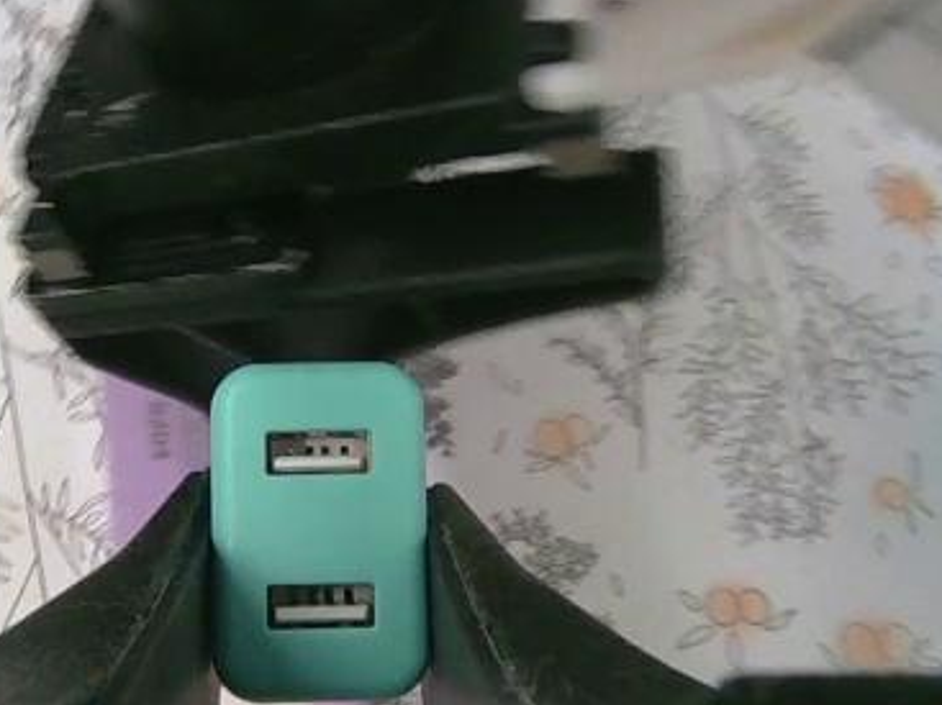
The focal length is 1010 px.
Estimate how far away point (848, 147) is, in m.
0.302
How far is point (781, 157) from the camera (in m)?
0.300
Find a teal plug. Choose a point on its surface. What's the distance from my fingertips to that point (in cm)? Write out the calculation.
Where the fingertips would meet: pixel (327, 505), depth ≈ 14.9 cm
Teal plug: pixel (319, 442), depth ≈ 12.0 cm
Forward = object depth - fingertip depth = 12.0 - 14.9 = -2.9 cm
Right of the fingertips ≈ -0.1 cm
Down from the fingertips ≈ -1.1 cm
Distance = √(forward² + right² + down²) = √((-2.9)² + (-0.1)² + (-1.1)²) = 3.1 cm
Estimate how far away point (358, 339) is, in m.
0.181
